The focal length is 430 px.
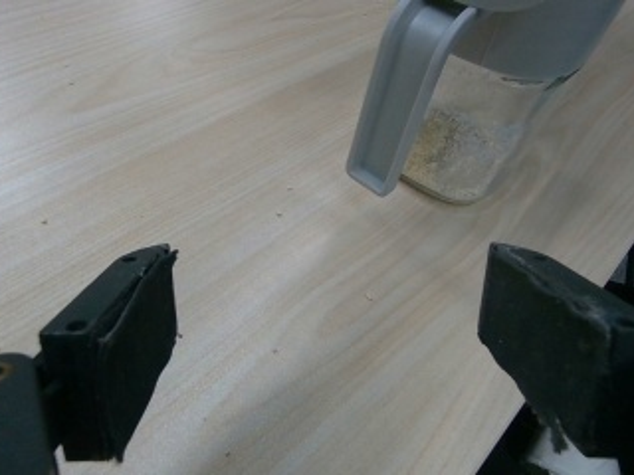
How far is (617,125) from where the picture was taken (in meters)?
0.270

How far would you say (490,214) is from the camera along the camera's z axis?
0.683 ft

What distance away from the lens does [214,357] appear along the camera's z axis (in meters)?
0.147

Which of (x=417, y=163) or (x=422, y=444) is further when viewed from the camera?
(x=417, y=163)

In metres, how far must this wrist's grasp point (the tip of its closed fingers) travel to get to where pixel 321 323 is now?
0.053

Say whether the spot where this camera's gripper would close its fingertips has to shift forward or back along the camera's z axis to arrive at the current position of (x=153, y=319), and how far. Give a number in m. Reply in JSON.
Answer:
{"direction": "back", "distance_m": 0.032}

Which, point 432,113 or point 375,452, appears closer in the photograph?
point 375,452

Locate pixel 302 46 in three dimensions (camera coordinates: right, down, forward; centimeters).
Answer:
(-1.0, -12.7, 28.4)

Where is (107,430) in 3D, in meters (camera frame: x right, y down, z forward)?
(-0.033, 0.030, 0.065)

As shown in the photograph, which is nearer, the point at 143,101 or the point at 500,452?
the point at 500,452

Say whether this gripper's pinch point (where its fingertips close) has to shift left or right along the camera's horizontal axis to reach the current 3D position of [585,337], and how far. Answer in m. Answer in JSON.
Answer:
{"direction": "right", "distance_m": 0.039}

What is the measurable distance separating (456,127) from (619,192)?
0.113 meters

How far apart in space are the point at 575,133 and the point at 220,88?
0.209 meters

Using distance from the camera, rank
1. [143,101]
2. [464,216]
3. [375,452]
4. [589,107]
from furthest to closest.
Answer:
[589,107], [143,101], [464,216], [375,452]

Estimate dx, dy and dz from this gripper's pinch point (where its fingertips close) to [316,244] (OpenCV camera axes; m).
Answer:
(-0.004, -0.005, 0.070)

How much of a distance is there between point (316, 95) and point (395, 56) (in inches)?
4.45

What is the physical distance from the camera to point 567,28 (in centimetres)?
14.5

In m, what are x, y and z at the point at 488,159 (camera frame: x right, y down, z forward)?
(0.074, -0.034, 0.190)

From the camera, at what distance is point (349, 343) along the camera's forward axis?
15.7cm

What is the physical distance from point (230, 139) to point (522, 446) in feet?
0.588

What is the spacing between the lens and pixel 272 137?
0.223 meters

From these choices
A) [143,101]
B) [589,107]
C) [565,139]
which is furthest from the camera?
[589,107]

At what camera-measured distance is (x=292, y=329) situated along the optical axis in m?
0.158

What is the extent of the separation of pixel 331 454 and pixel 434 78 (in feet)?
0.405

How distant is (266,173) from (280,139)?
2.7 centimetres

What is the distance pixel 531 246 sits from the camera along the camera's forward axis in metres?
0.199

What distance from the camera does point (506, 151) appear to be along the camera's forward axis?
0.189m
